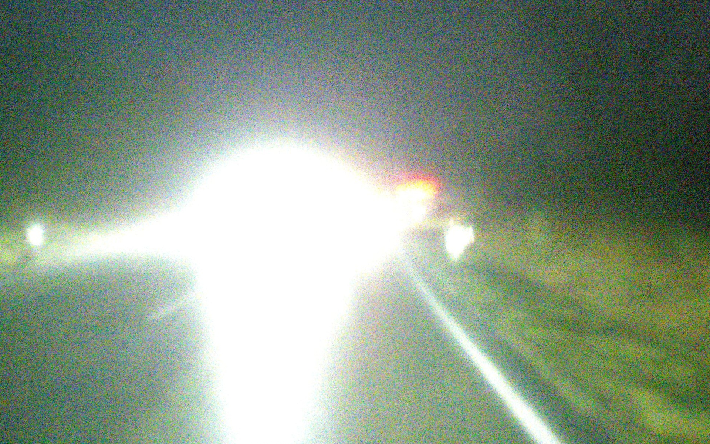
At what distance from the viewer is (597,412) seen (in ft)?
30.3

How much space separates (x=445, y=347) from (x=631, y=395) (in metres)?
3.76

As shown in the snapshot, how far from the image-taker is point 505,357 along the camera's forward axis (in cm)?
1192

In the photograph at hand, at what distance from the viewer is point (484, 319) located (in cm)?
1634

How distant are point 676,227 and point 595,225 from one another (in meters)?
8.60

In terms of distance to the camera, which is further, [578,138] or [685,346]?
[578,138]

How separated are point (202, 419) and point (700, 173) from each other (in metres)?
12.0

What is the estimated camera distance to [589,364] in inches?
454

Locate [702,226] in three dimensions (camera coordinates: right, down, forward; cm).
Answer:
(509, 14, 1843)

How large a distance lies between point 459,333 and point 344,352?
7.44 feet

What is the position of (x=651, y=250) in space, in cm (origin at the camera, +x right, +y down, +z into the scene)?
(489, 53, 2073)

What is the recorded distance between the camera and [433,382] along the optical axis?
10571mm

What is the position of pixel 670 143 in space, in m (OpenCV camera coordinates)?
(5.08, -1.18, 20.22)

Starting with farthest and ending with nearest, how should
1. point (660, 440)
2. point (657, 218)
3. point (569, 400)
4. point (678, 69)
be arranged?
point (657, 218) → point (678, 69) → point (569, 400) → point (660, 440)

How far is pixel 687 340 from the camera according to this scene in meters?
15.0

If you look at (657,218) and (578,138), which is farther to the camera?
(578,138)

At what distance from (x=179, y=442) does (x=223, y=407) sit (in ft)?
4.55

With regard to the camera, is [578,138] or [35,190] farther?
[35,190]

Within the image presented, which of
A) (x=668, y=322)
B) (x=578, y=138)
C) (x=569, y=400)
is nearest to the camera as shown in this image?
(x=569, y=400)

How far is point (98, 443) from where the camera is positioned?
810 cm

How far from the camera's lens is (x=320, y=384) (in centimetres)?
1032

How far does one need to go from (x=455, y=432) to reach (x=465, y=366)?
3.32m

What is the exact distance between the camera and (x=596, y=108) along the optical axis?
27.5m
